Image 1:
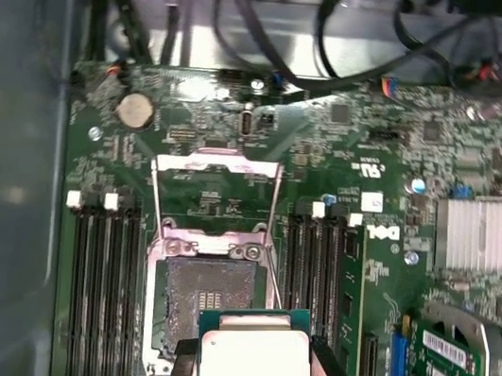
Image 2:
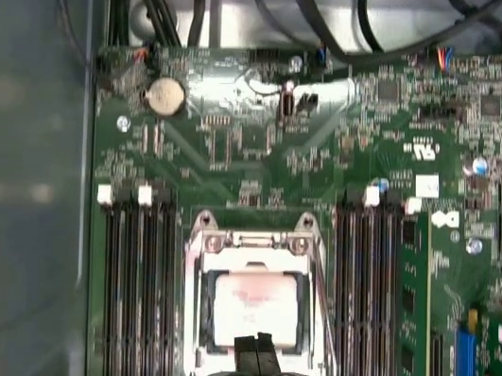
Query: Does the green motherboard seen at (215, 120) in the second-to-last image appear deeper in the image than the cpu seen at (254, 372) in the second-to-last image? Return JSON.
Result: {"answer": true}
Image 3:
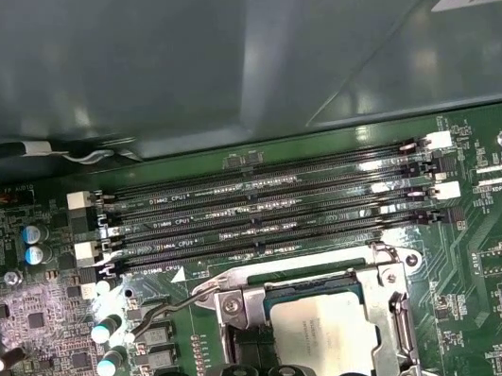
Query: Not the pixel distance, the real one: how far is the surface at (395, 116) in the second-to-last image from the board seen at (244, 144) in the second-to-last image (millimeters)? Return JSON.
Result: {"answer_mm": 86}
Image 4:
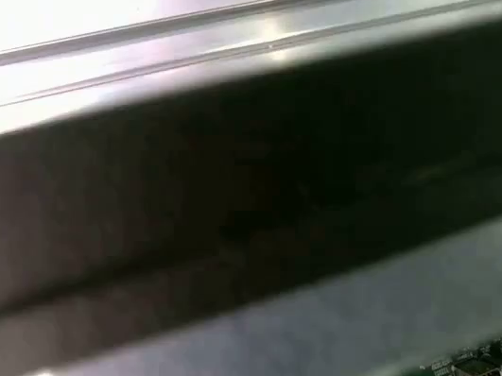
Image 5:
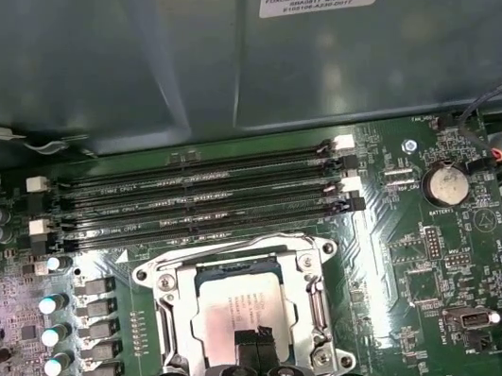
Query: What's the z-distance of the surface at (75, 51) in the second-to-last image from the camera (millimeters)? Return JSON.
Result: {"answer_mm": 181}
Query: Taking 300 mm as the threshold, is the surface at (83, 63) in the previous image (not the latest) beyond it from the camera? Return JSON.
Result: {"answer": false}
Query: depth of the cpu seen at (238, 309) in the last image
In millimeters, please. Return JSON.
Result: {"answer_mm": 177}
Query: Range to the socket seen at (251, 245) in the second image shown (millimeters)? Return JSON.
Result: {"answer_mm": 199}
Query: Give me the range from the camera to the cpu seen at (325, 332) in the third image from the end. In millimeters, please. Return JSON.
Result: {"answer_mm": 158}
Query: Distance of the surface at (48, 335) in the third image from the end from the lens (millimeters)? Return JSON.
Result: {"answer_mm": 160}
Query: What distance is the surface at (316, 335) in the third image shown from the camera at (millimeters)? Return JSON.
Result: {"answer_mm": 158}
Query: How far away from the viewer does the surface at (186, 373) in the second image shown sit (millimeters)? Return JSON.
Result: {"answer_mm": 196}
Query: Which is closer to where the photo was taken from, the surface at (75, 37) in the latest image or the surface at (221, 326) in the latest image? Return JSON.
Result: {"answer": "surface at (75, 37) in the latest image"}
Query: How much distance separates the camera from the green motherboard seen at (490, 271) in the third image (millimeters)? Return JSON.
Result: {"answer_mm": 171}
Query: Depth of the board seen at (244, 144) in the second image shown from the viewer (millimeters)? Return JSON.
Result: {"answer_mm": 208}
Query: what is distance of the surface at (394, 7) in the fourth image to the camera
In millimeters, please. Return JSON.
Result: {"answer_mm": 210}
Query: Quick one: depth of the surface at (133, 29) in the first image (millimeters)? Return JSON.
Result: {"answer_mm": 234}
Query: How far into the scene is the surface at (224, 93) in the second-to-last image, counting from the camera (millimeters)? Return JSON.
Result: {"answer_mm": 183}
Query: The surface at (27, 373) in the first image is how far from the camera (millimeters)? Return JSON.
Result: {"answer_mm": 191}
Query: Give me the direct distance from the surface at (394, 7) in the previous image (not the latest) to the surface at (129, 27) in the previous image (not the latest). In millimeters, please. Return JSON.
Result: {"answer_mm": 142}
